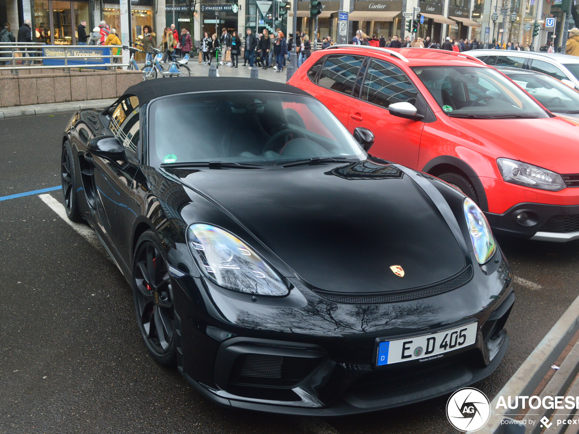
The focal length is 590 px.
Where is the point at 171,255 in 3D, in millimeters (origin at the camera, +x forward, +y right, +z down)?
(2556, -511, 165)

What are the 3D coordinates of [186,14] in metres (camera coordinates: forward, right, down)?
(57.13, -9.97, -19.68)

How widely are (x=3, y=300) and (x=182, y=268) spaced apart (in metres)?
1.78

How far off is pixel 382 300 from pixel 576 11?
136ft

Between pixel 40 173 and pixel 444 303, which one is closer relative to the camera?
pixel 444 303

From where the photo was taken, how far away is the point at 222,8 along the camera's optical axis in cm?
5532

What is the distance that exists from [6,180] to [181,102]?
3837 mm

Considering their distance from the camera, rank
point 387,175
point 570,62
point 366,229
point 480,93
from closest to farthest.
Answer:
point 366,229 < point 387,175 < point 480,93 < point 570,62

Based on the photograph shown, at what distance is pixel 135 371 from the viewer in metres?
2.87

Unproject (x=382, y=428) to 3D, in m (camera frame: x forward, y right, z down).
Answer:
(2.48, 0.39, 0.89)

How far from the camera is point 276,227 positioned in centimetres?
265

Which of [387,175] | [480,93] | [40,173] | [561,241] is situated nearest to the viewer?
[387,175]

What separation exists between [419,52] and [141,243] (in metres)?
4.43

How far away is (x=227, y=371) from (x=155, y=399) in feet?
1.83

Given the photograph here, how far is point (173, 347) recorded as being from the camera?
260cm

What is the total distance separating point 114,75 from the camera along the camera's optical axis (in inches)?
562

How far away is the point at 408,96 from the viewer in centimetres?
549

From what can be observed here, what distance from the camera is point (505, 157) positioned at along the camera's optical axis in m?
4.48

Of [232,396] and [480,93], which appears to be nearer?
[232,396]

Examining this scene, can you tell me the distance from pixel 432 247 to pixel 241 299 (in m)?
0.95

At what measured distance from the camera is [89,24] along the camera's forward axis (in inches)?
1138

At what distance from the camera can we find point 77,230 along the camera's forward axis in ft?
16.2
